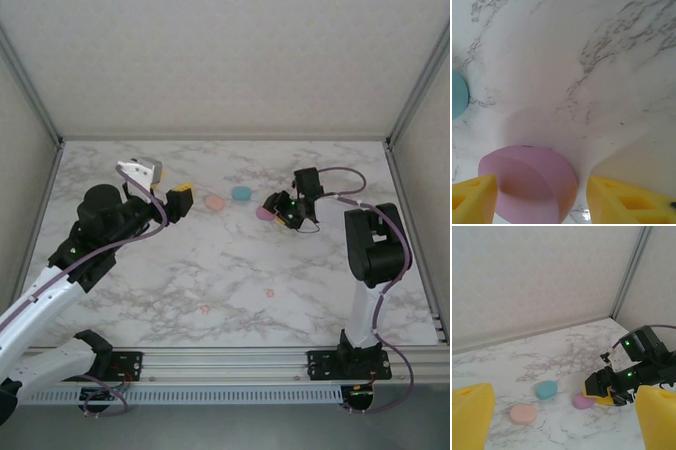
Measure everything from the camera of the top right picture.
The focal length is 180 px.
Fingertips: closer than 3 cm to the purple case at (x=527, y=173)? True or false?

true

